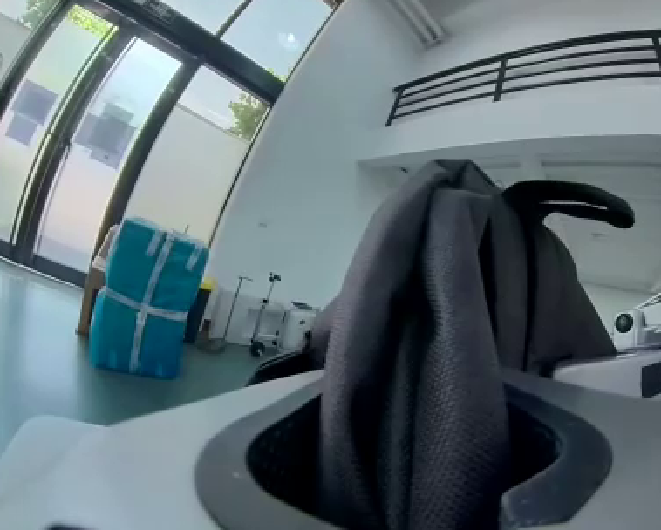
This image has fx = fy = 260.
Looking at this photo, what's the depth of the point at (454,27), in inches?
97.2 in.
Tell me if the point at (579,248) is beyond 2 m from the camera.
Yes.
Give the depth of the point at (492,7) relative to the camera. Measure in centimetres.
197.7 cm.
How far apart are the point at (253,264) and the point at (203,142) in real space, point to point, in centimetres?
126.9 cm.
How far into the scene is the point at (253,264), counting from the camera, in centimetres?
264.4 cm.
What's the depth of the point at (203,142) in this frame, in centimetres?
234.9 cm.
